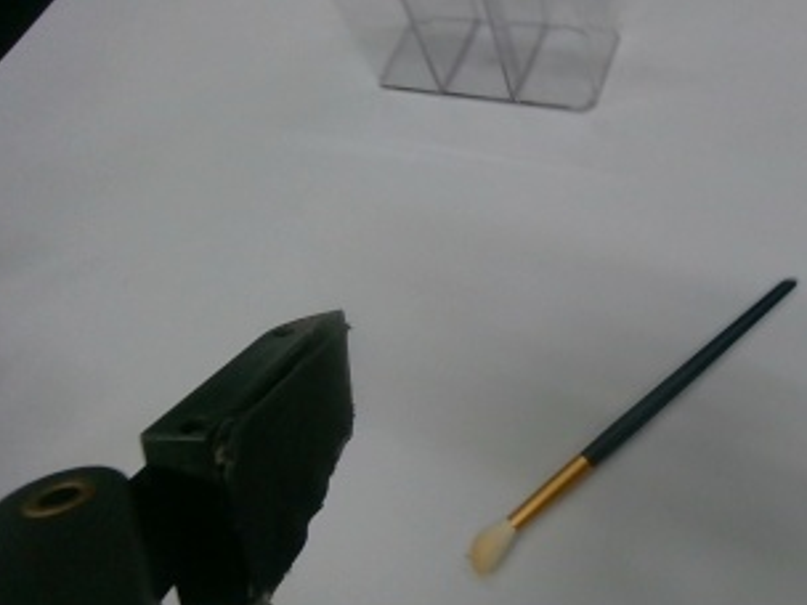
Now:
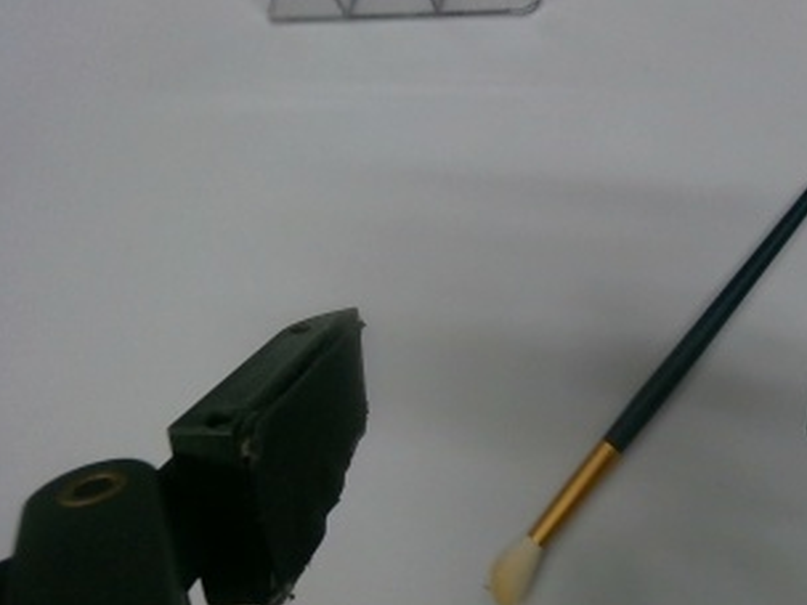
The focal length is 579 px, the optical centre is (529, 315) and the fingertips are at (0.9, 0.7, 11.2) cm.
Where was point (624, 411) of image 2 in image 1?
[601, 435]
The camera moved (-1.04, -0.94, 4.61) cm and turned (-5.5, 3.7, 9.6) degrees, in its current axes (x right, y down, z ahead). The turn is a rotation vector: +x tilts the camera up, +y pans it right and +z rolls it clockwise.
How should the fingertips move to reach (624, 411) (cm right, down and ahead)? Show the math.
Same point in image 1: (601, 435)
Lens distortion: small
With the camera's turn undone = (601, 435) rotated by (5.5, -3.7, -9.6) degrees = (577, 367)
Shift in x = 577 - 624 = -47 px
Pixels from centre = 577 - 529 = 48 px
Depth = (focal length * move right - pixels from centre * move ahead) / shift = (579 * (-1.04) - 48 * 4.61) / (-47) = (-602.16 - 221.28) / (-47) = -823.44 / (-47) = 17.5 cm
Right of the camera = (x - centre x) * depth / focal length = (624 - 529) * 17.5 / 579 = 2.9 cm
Down from the camera = (y - centre y) * depth / focal length = (411 - 315) * 17.5 / 579 = 2.9 cm
Offset = (right, down, depth) - fingertips = (2.9, 2.9, 17.5) - (0.9, 0.7, 11.2) = (2.0, 2.2, 6.3) cm
Would the fingertips close on that exact spot? no
